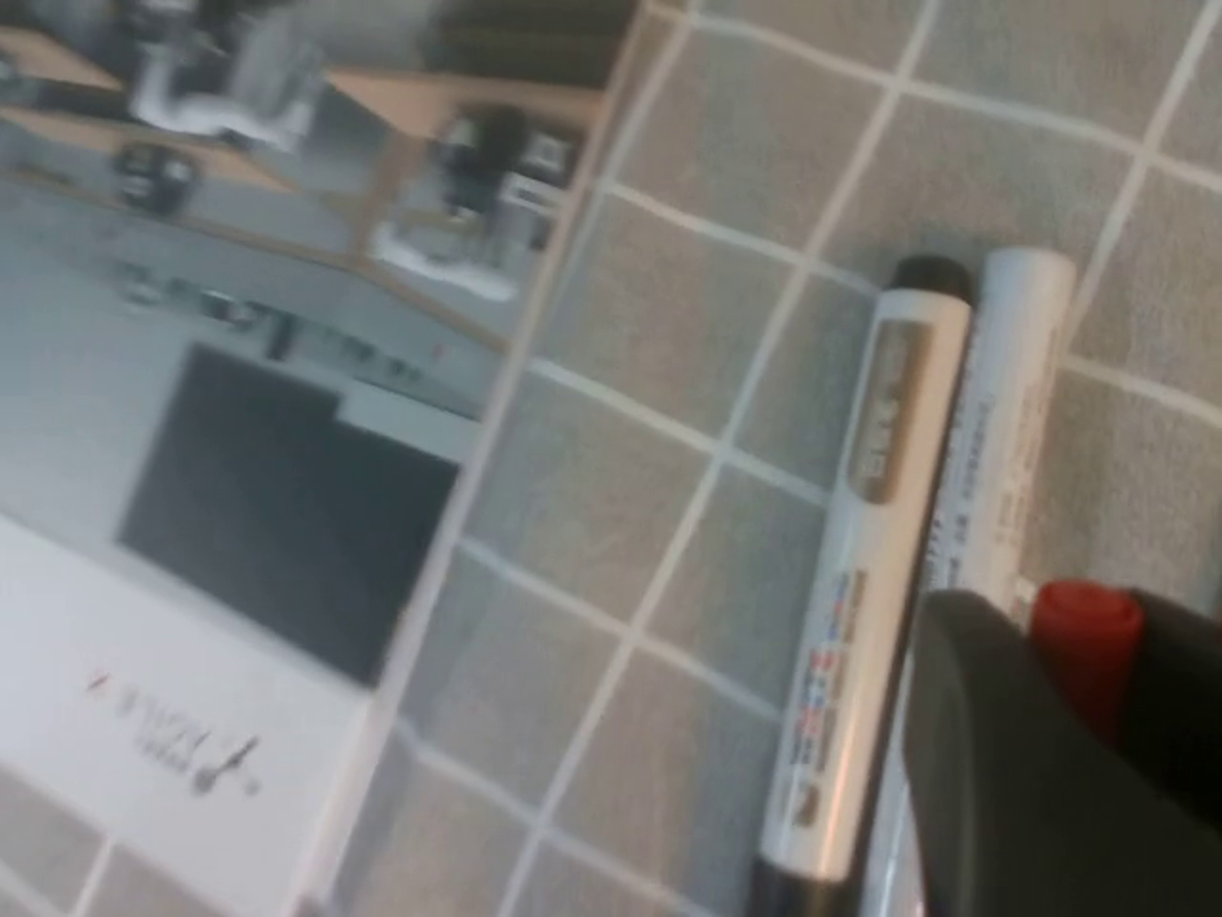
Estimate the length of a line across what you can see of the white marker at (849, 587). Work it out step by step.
True size ≈ 1.6 cm
Edges: (814, 581), (910, 599)
Size in pixels = √((910 - 814)² + (599 - 581)²) = 98 px
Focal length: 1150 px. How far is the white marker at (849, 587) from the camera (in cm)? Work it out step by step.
Distance = focal length · true size / size in pixels = 1150 · 1.6 / 98 = 18.8 cm
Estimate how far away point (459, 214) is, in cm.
24.3
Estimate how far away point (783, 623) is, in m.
0.208
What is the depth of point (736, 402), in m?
0.217
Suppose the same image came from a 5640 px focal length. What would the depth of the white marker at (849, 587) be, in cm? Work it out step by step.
Distance = focal length · true size / size in pixels = 5640 · 1.6 / 98 = 92.1 cm
